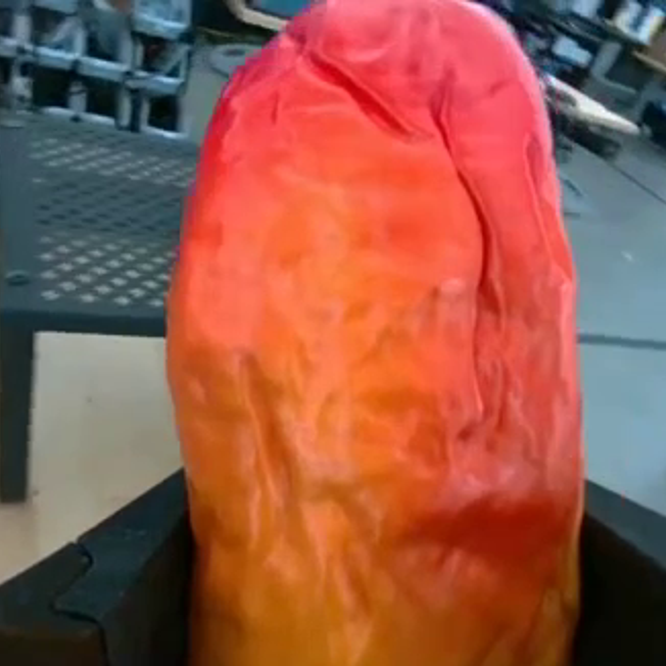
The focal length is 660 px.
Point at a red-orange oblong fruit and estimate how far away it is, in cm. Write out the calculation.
Pixel: (372, 378)
Edge pixels: (170, 381), (574, 359)
Span in pixels = √((574 - 170)² + (381 - 359)²) = 405 px
Real span ≈ 4.7 cm
Distance = focal length · real span / span in pixels = 660 · 4.7 / 405 = 7.7 cm
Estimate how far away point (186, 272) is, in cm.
7.9
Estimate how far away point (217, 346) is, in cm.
7.4
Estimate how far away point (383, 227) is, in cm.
7.4
